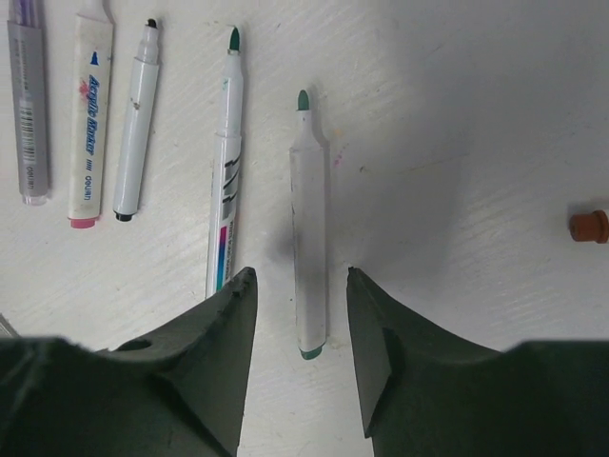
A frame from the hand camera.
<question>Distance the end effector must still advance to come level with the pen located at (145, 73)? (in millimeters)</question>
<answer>53mm</answer>
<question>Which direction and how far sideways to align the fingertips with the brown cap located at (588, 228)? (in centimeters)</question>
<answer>Right 8.9cm</answer>
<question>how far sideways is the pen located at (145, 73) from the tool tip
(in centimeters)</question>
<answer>Left 5.9cm</answer>
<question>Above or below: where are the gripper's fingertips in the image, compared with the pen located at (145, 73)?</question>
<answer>Below</answer>
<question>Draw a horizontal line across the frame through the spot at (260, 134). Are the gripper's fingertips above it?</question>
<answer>No</answer>
